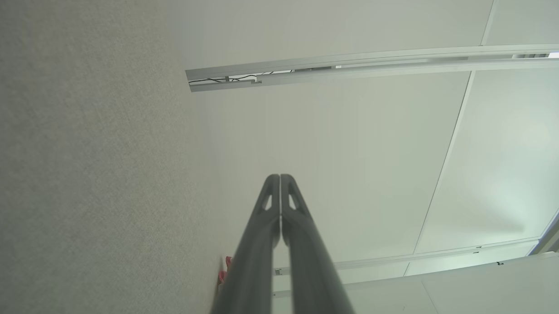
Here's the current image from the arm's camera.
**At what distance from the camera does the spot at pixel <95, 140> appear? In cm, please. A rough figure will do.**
18 cm.

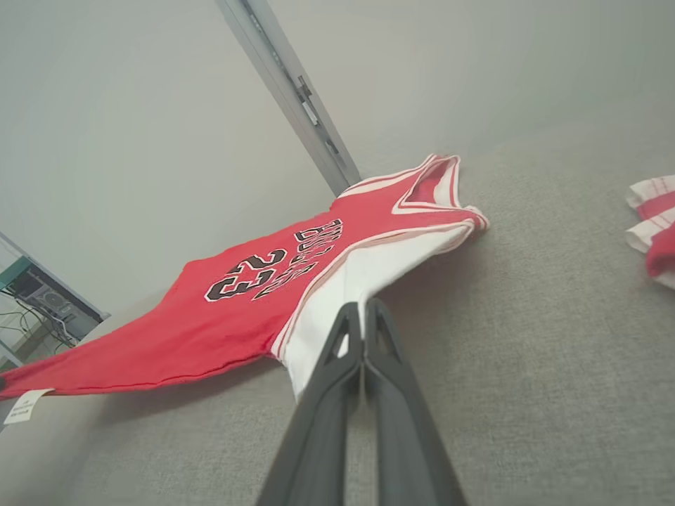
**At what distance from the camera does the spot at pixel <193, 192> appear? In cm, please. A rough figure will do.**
83 cm.

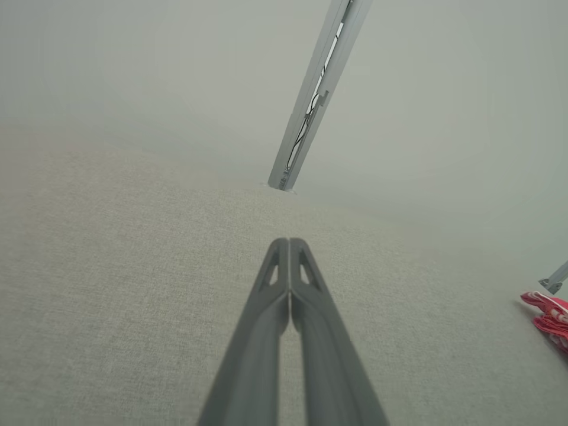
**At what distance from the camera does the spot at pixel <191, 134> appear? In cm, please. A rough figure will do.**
70 cm.

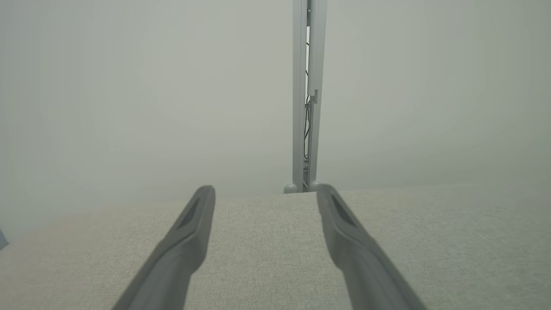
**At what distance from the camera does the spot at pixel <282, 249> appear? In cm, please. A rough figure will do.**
30 cm.

